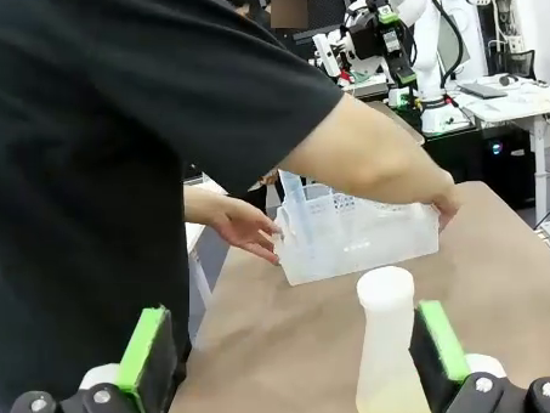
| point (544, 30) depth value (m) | 3.568 |
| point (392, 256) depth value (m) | 0.727 |
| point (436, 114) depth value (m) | 1.854 |
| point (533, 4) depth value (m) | 3.583 |
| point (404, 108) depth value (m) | 2.441 |
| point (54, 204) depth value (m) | 0.401 |
